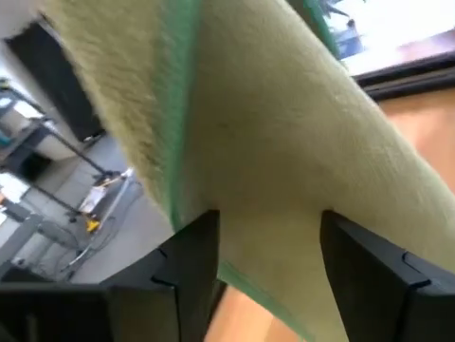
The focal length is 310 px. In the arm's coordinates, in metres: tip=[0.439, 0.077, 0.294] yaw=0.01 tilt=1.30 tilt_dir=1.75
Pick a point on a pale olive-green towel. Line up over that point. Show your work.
Pale olive-green towel: at (254, 134)
Where the gripper would land: (278, 232)
Offset right in the image ≈ 0.009 m (measured parallel to the ground, though from here the point appears left of the landing spot)
Offset up in the image ≈ 0.014 m
Image right, in the arm's axes = (cos(yaw), sin(yaw)) = (cos(0.01), sin(0.01)) = (1.000, 0.010)
Image up, in the arm's axes = (-sin(yaw), cos(yaw)) = (-0.010, 1.000)
Move = offset right · image right + offset up · image up = 0.009 · (1.000, 0.010) + 0.014 · (-0.010, 1.000) = (0.009, 0.014) m
Target = tip + move = (0.439, 0.077) + (0.009, 0.014) = (0.448, 0.091) m
Length of the move = √(0.009² + 0.014²) = 0.017 m
Lined up already (within 0.02 m)? 0.017 < 0.02, so yes
